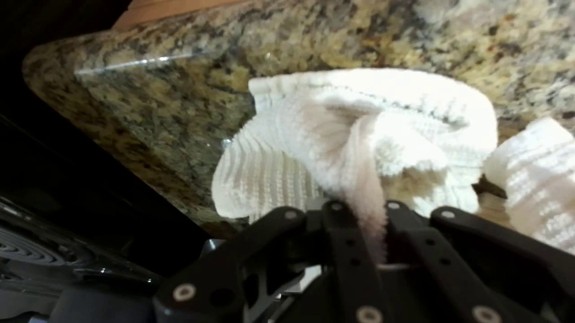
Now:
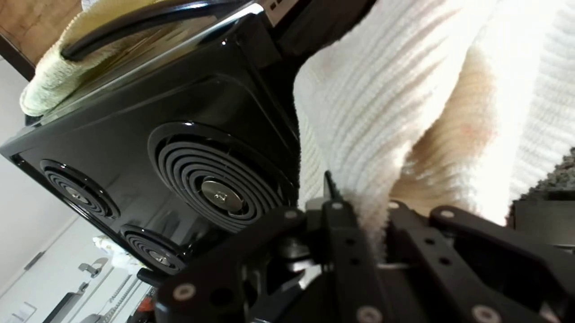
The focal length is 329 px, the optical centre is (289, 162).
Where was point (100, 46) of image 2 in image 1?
out of view
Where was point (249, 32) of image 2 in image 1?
out of view
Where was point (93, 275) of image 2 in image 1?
out of view
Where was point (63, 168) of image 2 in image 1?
out of view
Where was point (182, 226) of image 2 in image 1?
out of view
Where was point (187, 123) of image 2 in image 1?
out of view
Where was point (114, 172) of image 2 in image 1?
out of view
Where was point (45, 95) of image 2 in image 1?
out of view
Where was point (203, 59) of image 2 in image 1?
out of view
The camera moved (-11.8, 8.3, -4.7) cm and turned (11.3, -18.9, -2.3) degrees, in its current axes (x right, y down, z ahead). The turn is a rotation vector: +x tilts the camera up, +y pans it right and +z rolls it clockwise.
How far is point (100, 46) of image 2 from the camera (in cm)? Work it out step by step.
Same point in image 1: out of view, so can't triangulate
Depth by eye: about 46.2 cm
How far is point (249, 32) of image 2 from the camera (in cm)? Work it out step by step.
Same point in image 1: out of view, so can't triangulate
Depth by eye: about 26.1 cm
